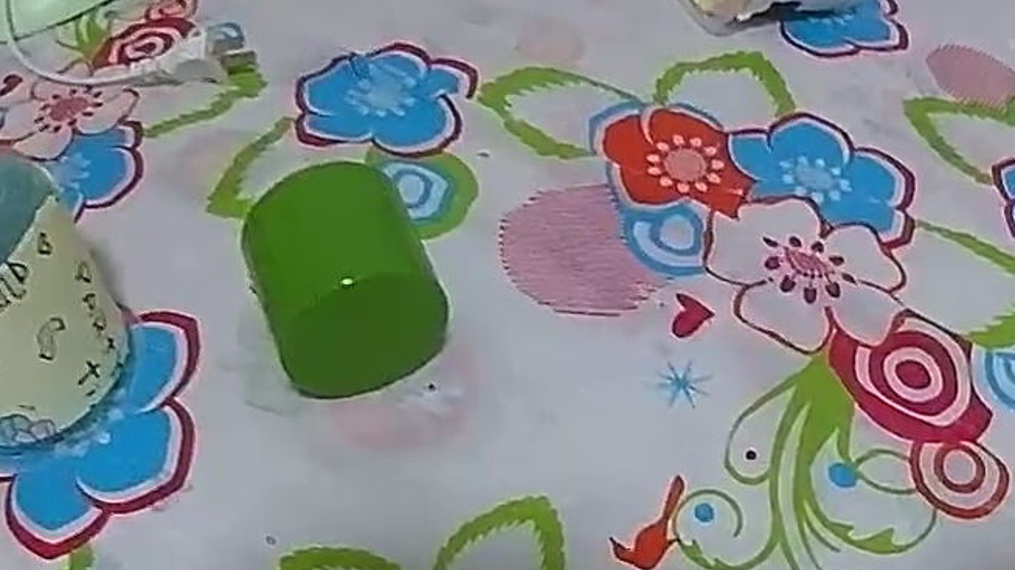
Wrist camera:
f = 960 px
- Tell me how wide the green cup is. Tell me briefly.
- I'd estimate 4.8 cm.
